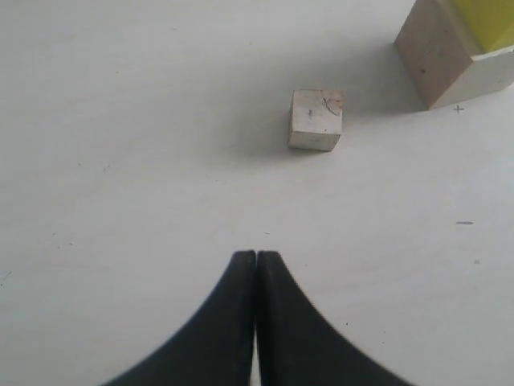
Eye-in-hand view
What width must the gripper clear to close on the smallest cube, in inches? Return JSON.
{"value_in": 1.6}
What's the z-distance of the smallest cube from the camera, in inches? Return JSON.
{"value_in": 12.5}
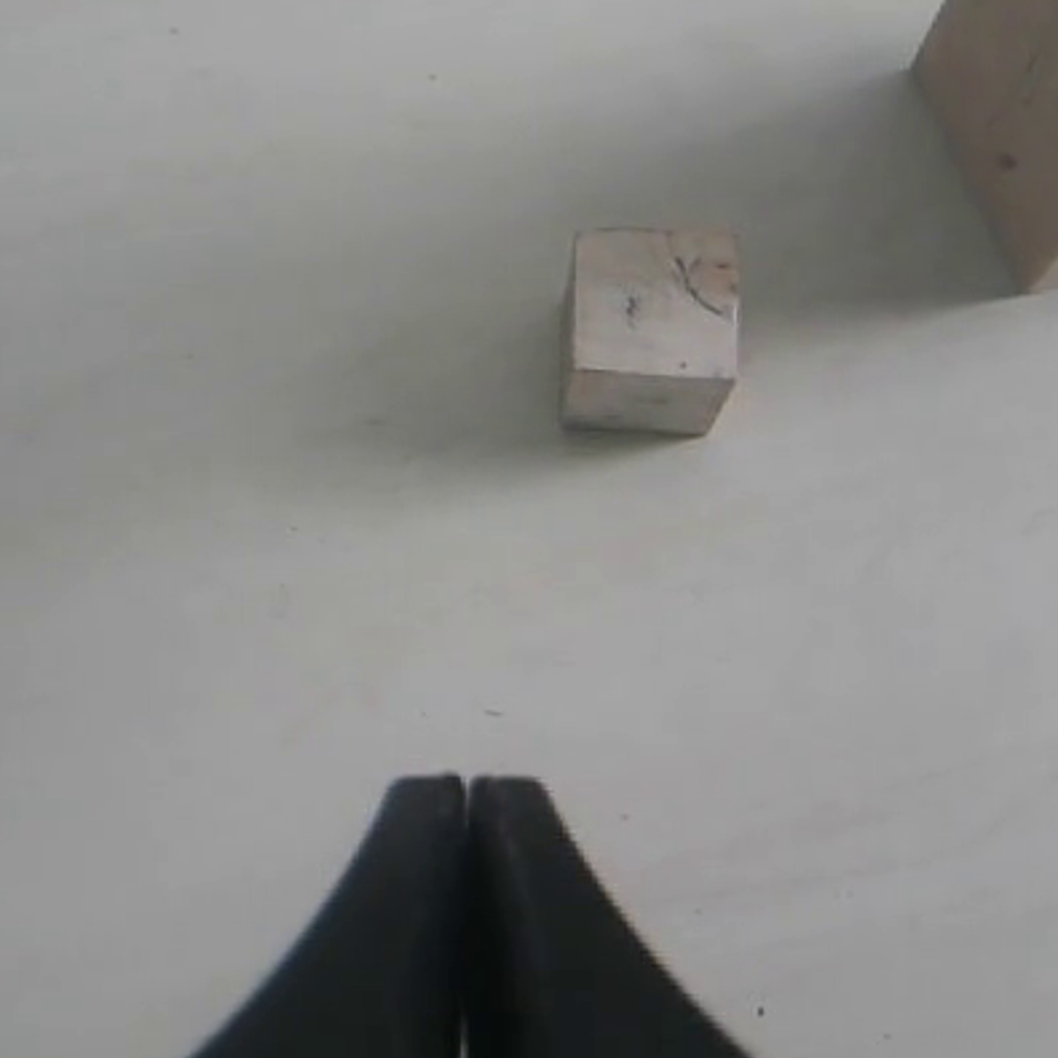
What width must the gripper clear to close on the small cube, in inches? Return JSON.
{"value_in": 1.6}
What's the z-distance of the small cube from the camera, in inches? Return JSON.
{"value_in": 12.5}
